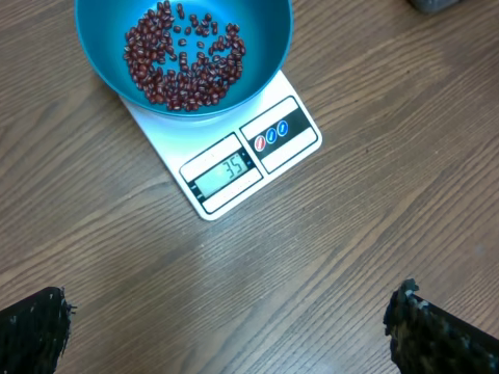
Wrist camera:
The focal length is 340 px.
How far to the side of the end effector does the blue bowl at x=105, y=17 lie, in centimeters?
left: 10.9 cm

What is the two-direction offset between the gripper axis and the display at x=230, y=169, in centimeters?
left: 0.3 cm, down: 5.9 cm

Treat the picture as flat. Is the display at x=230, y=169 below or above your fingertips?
above

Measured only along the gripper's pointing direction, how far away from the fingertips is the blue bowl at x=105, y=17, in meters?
roughly 0.249 m

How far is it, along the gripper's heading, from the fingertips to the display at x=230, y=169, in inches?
roughly 9.4 in

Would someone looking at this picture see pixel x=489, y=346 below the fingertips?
yes

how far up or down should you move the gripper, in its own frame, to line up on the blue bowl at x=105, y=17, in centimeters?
up: 7.7 cm

